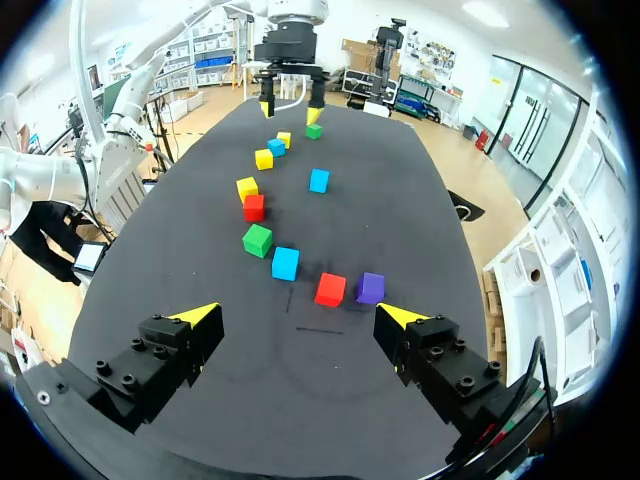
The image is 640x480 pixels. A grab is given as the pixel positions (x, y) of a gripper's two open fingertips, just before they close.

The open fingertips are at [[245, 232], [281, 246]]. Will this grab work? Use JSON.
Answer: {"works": true}

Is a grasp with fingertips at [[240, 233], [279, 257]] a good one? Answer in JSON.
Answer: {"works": false, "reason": "blocked"}

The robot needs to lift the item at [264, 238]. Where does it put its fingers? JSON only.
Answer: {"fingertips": [[237, 250], [279, 236]]}

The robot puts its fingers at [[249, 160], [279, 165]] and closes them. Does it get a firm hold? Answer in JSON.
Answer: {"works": true}

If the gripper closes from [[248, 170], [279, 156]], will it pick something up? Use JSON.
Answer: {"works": true}

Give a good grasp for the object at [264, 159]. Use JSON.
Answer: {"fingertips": [[251, 163], [277, 160]]}

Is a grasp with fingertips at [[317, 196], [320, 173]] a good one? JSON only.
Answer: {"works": true}

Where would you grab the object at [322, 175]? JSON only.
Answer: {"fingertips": [[305, 181], [332, 187]]}

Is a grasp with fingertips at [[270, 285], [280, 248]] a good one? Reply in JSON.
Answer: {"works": true}

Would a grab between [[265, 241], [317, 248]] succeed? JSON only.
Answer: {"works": false, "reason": "misses"}

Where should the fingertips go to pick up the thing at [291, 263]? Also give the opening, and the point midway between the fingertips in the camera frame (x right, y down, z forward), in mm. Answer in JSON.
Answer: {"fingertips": [[267, 264], [305, 271]], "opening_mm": 52, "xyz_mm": [-28, 46, 274]}

